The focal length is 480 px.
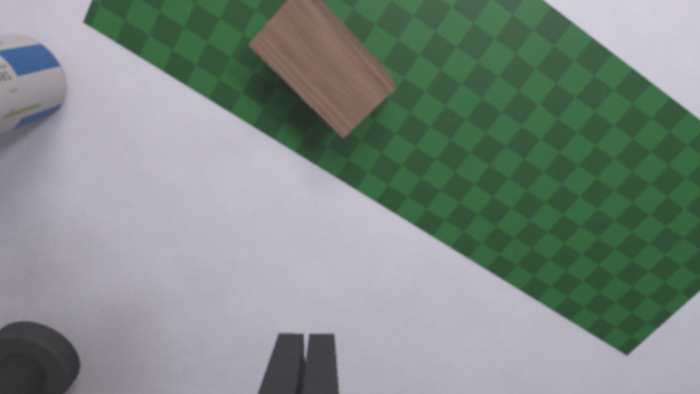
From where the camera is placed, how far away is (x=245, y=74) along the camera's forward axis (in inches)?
14.98

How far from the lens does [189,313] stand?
1.552 ft

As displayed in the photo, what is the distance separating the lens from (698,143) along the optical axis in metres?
0.39

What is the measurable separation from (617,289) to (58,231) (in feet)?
1.69

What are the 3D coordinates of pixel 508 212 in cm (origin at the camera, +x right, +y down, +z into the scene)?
(13.7, 1.3, 41.8)

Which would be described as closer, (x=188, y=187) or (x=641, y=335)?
(x=188, y=187)

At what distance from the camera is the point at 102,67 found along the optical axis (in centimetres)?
38.3

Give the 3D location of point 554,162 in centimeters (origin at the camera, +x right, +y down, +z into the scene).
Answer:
(16.9, -2.8, 40.0)

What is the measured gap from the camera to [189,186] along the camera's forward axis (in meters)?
0.42

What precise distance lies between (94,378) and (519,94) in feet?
1.65

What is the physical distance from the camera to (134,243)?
1.458 ft

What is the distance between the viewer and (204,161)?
41.1 centimetres

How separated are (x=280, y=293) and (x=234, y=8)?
9.98 inches

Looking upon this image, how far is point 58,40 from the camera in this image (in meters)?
0.38

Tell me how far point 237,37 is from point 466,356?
36.3cm

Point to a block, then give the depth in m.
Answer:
[323,62], 0.317 m

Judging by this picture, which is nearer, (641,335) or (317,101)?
(317,101)

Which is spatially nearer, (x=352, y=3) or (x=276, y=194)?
(x=352, y=3)
